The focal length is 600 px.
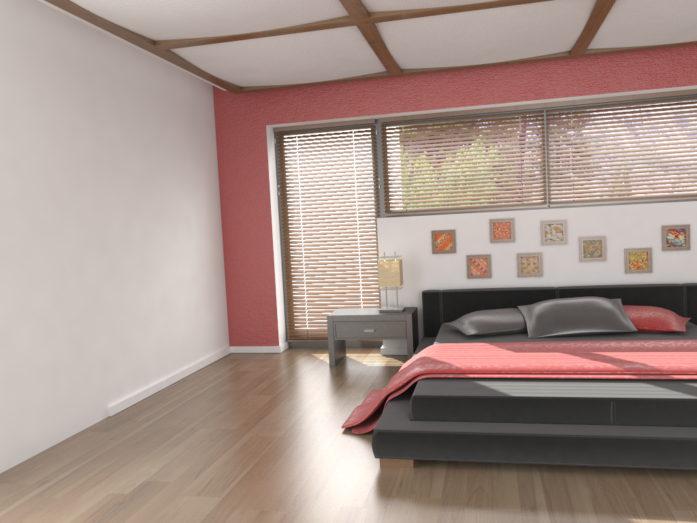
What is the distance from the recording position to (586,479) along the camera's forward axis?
8.62ft

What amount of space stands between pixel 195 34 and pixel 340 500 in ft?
9.19

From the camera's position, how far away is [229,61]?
13.9ft

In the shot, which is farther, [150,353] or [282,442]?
[150,353]

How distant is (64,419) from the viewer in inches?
138

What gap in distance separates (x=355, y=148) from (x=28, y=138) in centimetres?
289

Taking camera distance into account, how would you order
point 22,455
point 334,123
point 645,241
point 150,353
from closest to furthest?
point 22,455 < point 150,353 < point 645,241 < point 334,123

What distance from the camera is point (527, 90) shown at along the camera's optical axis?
499cm

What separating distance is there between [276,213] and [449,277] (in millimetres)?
1742

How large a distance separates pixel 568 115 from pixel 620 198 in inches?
32.7

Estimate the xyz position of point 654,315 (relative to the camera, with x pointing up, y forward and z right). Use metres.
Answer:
(-0.37, 4.16, 2.11)

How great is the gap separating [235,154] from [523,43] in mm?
2726

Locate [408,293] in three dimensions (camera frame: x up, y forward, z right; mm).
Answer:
(-274, 5233, 522)

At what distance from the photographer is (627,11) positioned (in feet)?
12.1

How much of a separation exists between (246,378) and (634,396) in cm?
288

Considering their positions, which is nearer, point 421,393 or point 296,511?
point 296,511

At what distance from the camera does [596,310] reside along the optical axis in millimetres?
4187

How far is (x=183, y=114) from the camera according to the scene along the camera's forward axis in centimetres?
503

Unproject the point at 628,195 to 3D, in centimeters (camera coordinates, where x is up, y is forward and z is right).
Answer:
(56, 510, 237)

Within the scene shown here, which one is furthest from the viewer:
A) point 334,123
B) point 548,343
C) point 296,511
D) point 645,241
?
point 334,123

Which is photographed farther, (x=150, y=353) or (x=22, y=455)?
(x=150, y=353)

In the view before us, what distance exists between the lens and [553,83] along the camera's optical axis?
4.94 meters

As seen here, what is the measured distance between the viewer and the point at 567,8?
358cm
